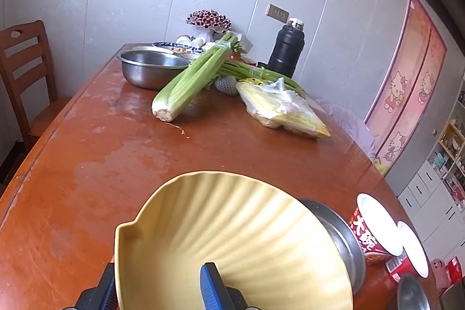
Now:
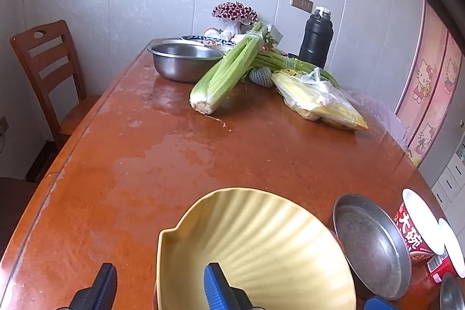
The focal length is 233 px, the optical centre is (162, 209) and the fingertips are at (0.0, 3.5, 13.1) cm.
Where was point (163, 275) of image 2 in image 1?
[123, 271]
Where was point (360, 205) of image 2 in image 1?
[314, 209]
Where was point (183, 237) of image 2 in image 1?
[145, 232]
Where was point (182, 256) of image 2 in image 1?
[145, 254]
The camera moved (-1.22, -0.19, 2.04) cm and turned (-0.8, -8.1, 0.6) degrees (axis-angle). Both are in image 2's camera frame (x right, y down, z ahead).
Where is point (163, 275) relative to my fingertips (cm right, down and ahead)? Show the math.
In image 1: (123, 271)
Lens distortion: too large to triangulate
Depth by eye ≈ 13.6 cm
Right of the camera ≈ 0.1 cm
Down from the camera ≈ 4.0 cm
Offset = (right, down, depth) − fingertips = (0.1, 4.0, 13.6) − (0.0, 3.5, 13.1) = (0.1, 0.5, 0.5) cm
Between the fingers? yes
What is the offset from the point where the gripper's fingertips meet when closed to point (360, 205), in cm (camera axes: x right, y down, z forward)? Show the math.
In image 1: (314, 209)
Lens distortion: too large to triangulate
Depth by eye ≈ 21.1 cm
Right of the camera ≈ 24.7 cm
Down from the camera ≈ -0.4 cm
Offset = (right, down, depth) − fingertips = (24.7, -0.4, 21.1) − (0.0, 3.5, 13.1) = (24.7, -3.9, 8.0) cm
Between the fingers? no
